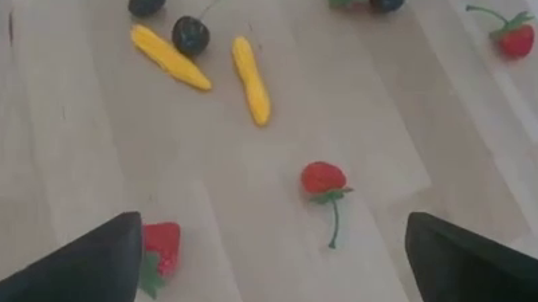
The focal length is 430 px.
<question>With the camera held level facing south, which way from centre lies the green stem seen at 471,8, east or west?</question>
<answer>west</answer>
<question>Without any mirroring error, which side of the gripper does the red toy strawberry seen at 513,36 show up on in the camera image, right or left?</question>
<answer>right</answer>
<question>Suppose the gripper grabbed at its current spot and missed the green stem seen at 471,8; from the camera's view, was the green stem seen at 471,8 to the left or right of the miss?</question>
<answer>right</answer>
